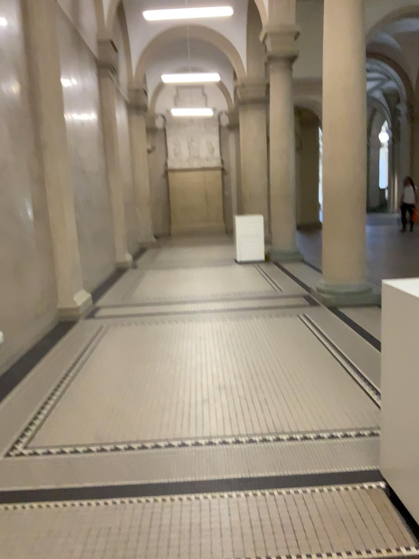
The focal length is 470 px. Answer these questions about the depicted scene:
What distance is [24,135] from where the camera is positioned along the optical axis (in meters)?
4.87

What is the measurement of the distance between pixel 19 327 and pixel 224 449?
2736 millimetres

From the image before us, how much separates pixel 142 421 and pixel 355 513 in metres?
1.45

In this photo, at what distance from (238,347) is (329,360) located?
88 centimetres

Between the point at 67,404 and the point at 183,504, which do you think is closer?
the point at 183,504

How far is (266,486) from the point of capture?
230 cm

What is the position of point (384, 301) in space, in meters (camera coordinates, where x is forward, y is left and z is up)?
(2.11, -0.78, -0.11)

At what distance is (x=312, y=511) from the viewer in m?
2.11

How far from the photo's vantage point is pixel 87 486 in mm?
2383

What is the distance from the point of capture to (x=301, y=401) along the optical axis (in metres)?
3.19

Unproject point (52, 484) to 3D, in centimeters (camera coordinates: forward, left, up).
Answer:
(242, 81, -107)

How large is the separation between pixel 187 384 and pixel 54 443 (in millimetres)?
1102

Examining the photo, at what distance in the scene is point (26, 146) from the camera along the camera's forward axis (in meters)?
4.94

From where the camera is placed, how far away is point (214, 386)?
353 centimetres

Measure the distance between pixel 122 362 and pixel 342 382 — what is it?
1874 mm

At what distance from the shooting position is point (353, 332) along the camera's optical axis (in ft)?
15.2

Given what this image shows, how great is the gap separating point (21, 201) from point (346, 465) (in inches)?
153

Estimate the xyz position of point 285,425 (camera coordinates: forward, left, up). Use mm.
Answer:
(2885, -464, -908)

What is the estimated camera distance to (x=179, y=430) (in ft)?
9.51
